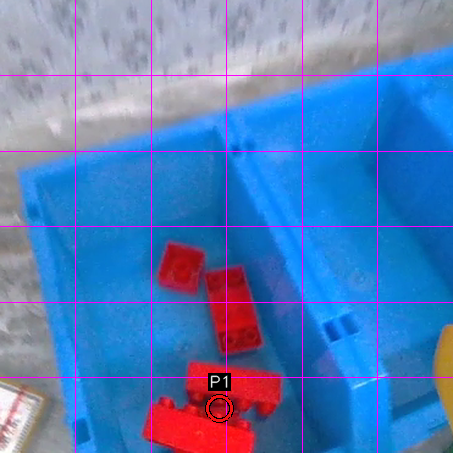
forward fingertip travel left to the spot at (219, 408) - 0.134 meters
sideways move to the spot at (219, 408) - 0.013 meters right
